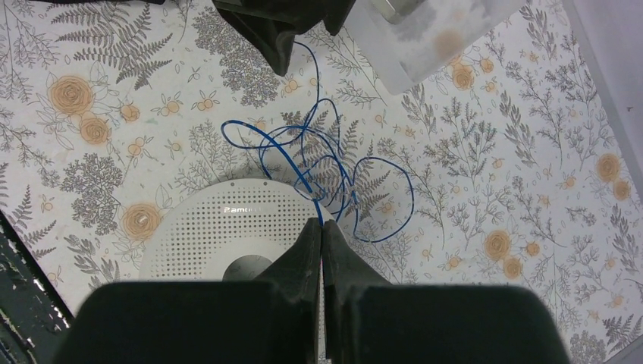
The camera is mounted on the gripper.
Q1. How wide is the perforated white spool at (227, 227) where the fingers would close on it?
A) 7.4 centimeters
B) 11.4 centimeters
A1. A)

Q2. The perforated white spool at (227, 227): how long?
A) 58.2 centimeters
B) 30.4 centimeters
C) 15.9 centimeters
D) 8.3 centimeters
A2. C)

